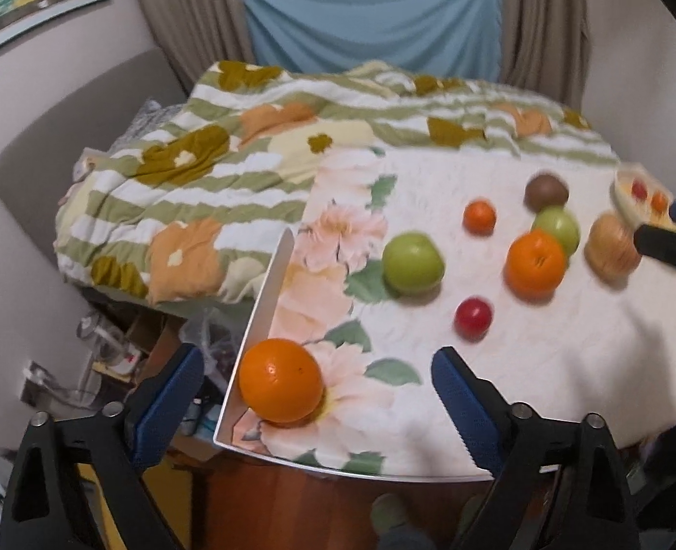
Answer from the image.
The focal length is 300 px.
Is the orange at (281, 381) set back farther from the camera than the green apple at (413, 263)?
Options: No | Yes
No
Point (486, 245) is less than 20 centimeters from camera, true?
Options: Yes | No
No
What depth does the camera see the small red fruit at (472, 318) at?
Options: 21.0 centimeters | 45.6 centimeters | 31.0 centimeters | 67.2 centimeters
21.0 centimeters
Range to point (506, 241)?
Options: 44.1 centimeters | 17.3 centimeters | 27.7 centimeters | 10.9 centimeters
27.7 centimeters
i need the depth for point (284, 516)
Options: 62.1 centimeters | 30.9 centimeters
62.1 centimeters
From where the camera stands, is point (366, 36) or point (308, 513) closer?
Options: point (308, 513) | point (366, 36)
point (308, 513)
